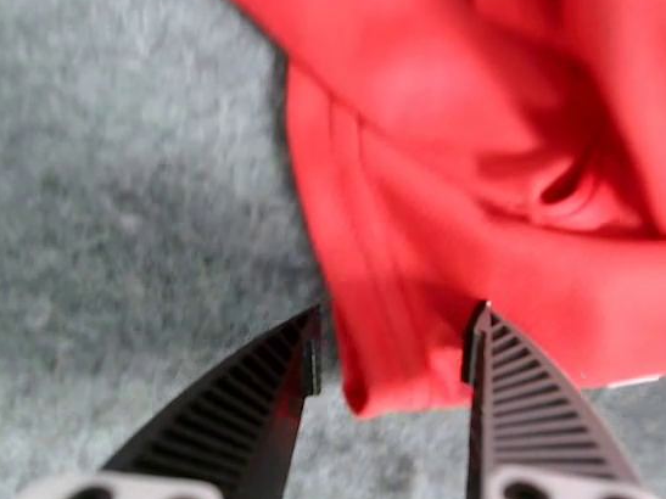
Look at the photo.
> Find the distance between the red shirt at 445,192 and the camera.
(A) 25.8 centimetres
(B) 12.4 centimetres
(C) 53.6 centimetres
B
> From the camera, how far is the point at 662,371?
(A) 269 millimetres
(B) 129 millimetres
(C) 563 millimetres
B
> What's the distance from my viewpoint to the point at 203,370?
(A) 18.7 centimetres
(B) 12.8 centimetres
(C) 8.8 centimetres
B
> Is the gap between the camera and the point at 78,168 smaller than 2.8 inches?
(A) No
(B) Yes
A
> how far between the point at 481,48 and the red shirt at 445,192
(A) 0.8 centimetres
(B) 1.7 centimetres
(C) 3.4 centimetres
C
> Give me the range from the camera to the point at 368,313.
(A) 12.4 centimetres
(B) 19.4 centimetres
A
